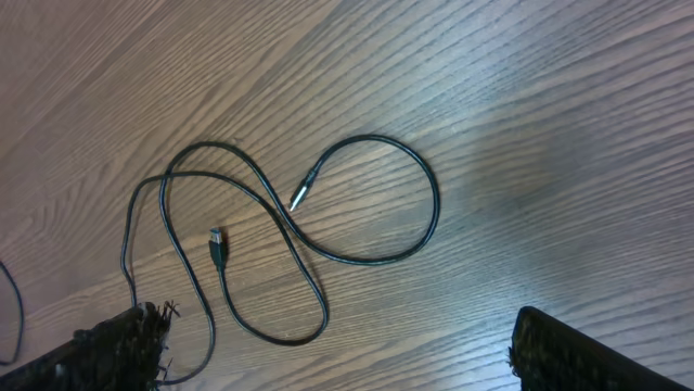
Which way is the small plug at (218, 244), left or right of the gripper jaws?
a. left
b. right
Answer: a. left
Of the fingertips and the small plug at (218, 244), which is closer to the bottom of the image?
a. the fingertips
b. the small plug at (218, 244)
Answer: a. the fingertips
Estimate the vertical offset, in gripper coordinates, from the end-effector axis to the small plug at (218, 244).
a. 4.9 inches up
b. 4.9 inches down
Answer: b. 4.9 inches down
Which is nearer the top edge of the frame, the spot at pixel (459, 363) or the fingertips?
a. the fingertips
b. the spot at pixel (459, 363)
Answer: a. the fingertips
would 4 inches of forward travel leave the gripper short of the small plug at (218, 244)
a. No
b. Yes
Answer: b. Yes
